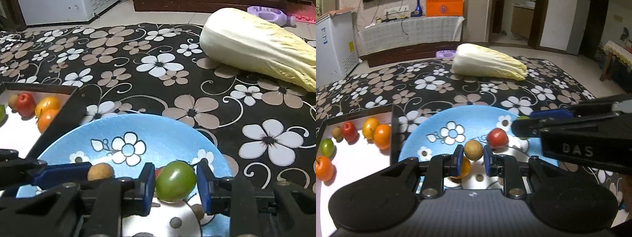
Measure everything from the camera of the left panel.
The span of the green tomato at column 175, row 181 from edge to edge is 2.6 centimetres.
